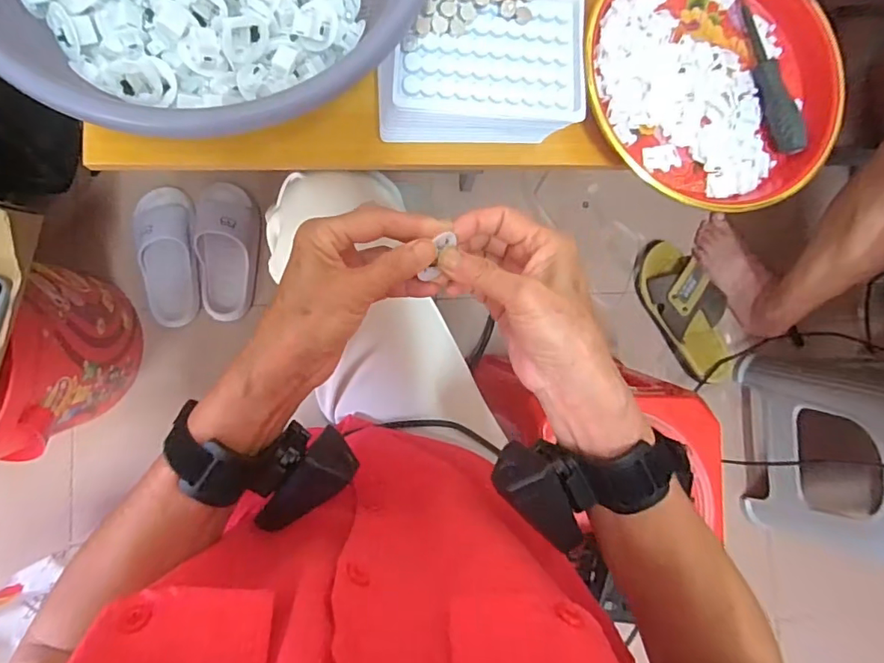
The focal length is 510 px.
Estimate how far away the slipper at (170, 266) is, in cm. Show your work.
Edge pixels: (160, 186), (172, 328)
Actual span across the view: about 23.2 cm
Span in pixels = sqrt((172 - 160)^2 + (328 - 186)^2) = 143 px
Distance from the camera = focal length * actual span / span in pixels = 510 * 23.2 / 143 = 82.7 cm
